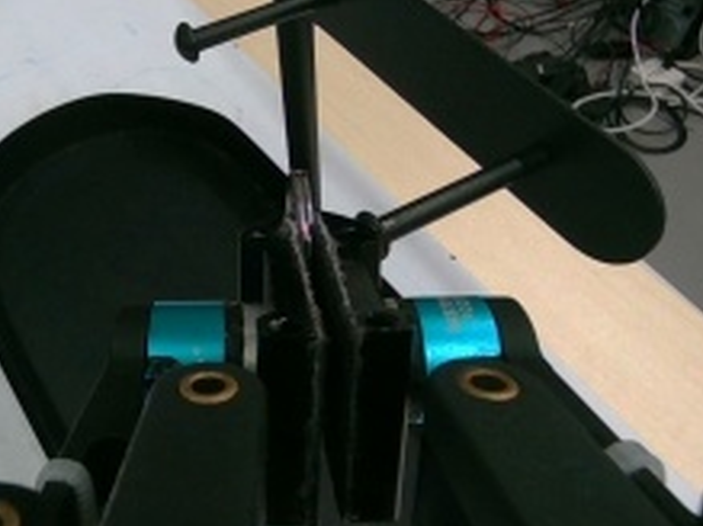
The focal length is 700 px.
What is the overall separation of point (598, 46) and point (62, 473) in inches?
60.40

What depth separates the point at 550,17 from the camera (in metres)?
1.519

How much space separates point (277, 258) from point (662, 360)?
0.956 feet

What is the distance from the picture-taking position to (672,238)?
1226 millimetres

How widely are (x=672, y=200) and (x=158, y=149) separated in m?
1.096

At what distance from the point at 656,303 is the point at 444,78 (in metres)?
0.256

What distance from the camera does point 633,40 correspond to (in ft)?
4.685

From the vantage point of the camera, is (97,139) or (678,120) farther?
(678,120)

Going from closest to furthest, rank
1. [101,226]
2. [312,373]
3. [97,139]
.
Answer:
[312,373]
[101,226]
[97,139]

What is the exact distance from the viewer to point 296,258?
0.323 feet

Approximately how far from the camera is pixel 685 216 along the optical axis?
1253mm

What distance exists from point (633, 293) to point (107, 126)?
28.5 cm

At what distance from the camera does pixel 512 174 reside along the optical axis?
0.134 metres

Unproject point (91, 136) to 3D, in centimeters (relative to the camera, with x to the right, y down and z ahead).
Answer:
(-14.6, -7.1, 37.2)

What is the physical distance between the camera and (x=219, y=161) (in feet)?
1.219

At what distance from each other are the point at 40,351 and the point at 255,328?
0.260 meters

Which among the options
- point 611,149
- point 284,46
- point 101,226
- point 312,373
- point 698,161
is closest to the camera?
point 312,373

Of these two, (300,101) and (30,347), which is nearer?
(300,101)

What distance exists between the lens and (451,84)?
0.149 m

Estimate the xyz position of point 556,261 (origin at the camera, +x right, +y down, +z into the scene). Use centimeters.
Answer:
(10.0, -0.1, 37.3)

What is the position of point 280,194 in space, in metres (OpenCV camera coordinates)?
(-0.036, -0.034, 0.344)

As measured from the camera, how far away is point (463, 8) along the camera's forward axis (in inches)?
61.33

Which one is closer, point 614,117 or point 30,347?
point 30,347
